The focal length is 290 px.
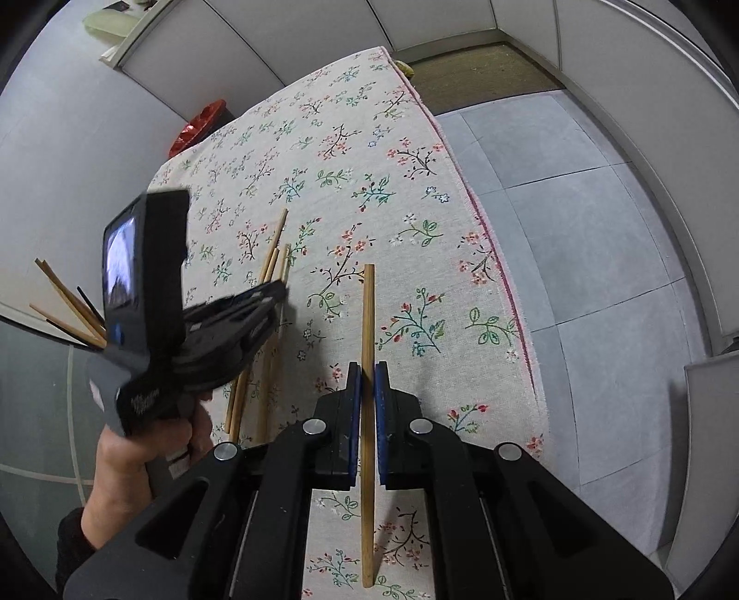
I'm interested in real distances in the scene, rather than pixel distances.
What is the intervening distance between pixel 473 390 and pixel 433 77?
0.972 m

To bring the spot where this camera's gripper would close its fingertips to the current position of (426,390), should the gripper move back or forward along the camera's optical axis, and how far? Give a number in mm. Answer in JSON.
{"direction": "forward", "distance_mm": 48}

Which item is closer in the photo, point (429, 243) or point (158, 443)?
point (158, 443)

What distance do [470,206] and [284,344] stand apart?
19.2 cm

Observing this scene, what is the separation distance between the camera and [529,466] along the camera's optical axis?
0.188 feet

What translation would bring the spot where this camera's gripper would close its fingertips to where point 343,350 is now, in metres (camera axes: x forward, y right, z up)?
(0.082, -0.021, 0.000)

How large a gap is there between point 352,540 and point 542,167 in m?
0.707

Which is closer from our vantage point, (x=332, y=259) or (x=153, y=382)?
(x=153, y=382)

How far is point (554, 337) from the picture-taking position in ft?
1.368

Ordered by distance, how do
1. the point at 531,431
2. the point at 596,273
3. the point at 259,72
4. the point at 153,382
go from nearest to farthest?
1. the point at 153,382
2. the point at 531,431
3. the point at 596,273
4. the point at 259,72

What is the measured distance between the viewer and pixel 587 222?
428 millimetres

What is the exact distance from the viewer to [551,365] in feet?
1.338

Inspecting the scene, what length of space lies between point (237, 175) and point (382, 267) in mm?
298

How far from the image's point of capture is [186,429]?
0.122m

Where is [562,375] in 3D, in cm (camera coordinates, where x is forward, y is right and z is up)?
(39.4, 32.9, -12.6)

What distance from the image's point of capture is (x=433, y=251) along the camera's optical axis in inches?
7.95

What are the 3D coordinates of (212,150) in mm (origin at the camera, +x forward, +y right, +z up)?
(436, -307, 296)

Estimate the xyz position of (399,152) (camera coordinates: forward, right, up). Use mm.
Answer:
(245, 29, 143)

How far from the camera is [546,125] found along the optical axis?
20.08 inches

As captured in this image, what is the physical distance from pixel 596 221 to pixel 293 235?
22.04 inches

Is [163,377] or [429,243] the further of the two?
[429,243]

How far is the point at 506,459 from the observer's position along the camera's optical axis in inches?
2.40

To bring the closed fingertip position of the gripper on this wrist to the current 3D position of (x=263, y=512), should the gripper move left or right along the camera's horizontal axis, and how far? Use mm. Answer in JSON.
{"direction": "left", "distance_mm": 24}

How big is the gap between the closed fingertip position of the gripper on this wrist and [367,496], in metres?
0.059

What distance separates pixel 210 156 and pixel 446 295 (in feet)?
1.675

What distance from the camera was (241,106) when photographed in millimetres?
814

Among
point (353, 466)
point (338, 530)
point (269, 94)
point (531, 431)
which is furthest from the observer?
point (269, 94)
